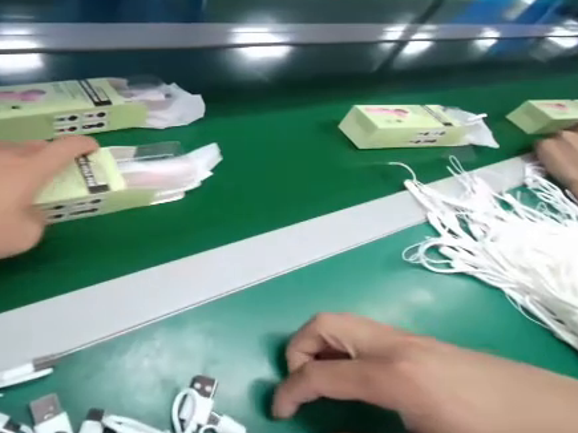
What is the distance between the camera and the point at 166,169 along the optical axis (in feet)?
0.989

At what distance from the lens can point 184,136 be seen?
402 mm

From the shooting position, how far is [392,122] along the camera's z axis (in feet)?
1.497

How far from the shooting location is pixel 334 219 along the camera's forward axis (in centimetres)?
38.8

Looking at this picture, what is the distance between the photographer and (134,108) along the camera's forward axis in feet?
1.125

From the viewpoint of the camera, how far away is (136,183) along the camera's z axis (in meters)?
0.284

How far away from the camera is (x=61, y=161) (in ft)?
0.749

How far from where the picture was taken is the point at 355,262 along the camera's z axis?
0.361 m

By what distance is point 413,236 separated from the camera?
0.401 metres
